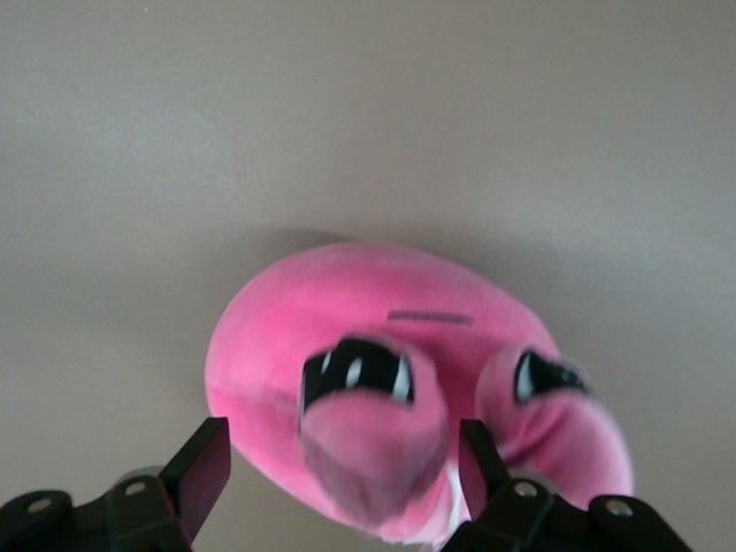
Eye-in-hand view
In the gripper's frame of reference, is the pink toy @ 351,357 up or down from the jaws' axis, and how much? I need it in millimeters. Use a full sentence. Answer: Looking through the wrist camera, the vertical separation between the gripper's forward line and the pink toy @ 351,357 is 30 mm up.
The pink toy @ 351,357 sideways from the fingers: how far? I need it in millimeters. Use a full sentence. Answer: The sideways correction needed to align the end effector with the pink toy @ 351,357 is 2 mm right.
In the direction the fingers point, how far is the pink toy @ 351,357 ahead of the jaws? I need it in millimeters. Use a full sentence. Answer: Along the tool axis, the pink toy @ 351,357 sits beyond the tool tip by 17 mm.
